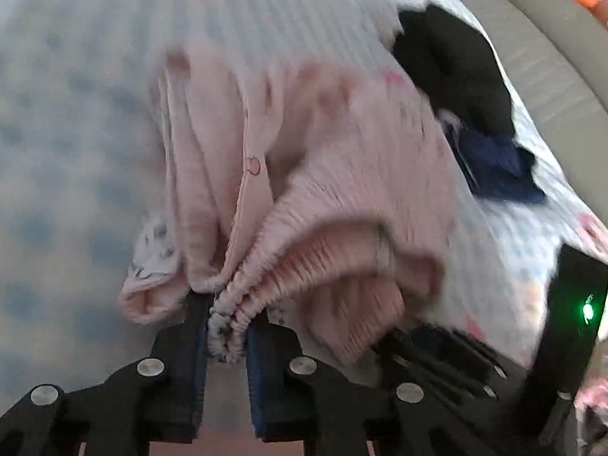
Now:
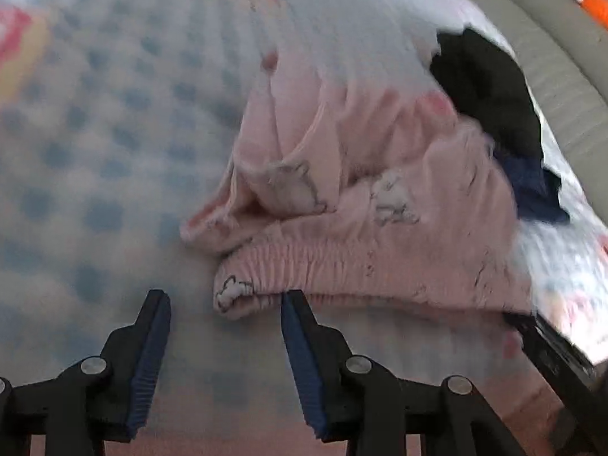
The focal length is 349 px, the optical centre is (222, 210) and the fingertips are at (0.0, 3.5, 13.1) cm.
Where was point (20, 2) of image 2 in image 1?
out of view
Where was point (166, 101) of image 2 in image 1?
[59, 95]
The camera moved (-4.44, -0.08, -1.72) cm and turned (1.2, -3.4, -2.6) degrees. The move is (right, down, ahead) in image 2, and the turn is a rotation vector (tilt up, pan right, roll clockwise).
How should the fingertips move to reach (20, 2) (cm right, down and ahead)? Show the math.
Match in image 1: out of view, so can't triangulate
Depth ~ 18.7 cm
Right of the camera ~ -14.6 cm
Down from the camera ~ -15.0 cm
From the fingertips = (right, down, depth) - fingertips = (-14.6, -15.0, 18.7) - (0.0, 3.5, 13.1) = (-14.6, -18.5, 5.6) cm
Would the fingertips close on that exact spot? no
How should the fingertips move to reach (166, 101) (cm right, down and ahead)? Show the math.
Match in image 1: (59, 95)
Lens distortion: too large to triangulate
Depth ~ 19.3 cm
Right of the camera ~ -3.3 cm
Down from the camera ~ -6.3 cm
From the fingertips = (right, down, depth) - fingertips = (-3.3, -6.3, 19.3) - (0.0, 3.5, 13.1) = (-3.3, -9.8, 6.2) cm
Would the fingertips close on that exact spot? no
